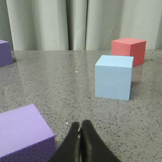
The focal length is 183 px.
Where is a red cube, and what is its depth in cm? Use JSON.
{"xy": [129, 49], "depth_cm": 43.7}
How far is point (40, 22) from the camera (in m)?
0.623
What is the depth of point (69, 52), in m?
0.610
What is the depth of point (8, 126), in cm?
16.4
